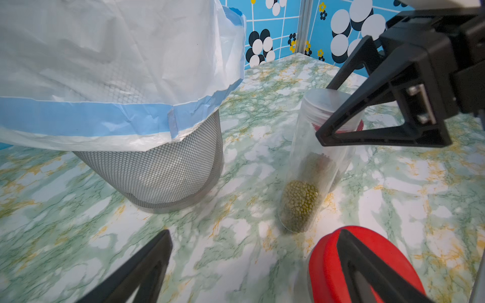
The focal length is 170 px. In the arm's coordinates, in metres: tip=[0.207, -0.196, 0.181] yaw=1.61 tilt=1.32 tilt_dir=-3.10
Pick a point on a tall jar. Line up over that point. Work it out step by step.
Tall jar: pixel (298, 203)
Spot straight below the gripper: (252, 297)
Error right in the picture ≈ 0.060 m
Error up in the picture ≈ 0.073 m
Picture right, in the arm's axes = (cos(yaw), sin(yaw)) = (cos(1.61), sin(1.61)) = (-0.039, 0.999)
Picture up, in the arm's axes = (-sin(yaw), cos(yaw)) = (-0.999, -0.039)
Move = error right · picture right + error up · picture up = 0.060 · (-0.039, 0.999) + 0.073 · (-0.999, -0.039) = (-0.075, 0.057) m
Target = tip + move = (0.207, -0.196) + (-0.075, 0.057) = (0.132, -0.139) m
Length of the move = √((-0.075)² + 0.057²) = 0.094 m
Lined up already (within 0.02 m)? 0.094 ≥ 0.02, so no
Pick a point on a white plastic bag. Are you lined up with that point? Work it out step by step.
White plastic bag: pixel (117, 73)
Spot straight below the gripper: (252, 297)
Error right in the picture ≈ -0.099 m
Error up in the picture ≈ 0.088 m
Picture right, in the arm's axes = (cos(yaw), sin(yaw)) = (cos(1.61), sin(1.61)) = (-0.039, 0.999)
Picture up, in the arm's axes = (-sin(yaw), cos(yaw)) = (-0.999, -0.039)
Move = error right · picture right + error up · picture up = -0.099 · (-0.039, 0.999) + 0.088 · (-0.999, -0.039) = (-0.084, -0.102) m
Target = tip + move = (0.207, -0.196) + (-0.084, -0.102) = (0.123, -0.298) m
Length of the move = √((-0.084)² + (-0.102)²) = 0.132 m
Lined up (within 0.02 m)? 0.132 ≥ 0.02, so no
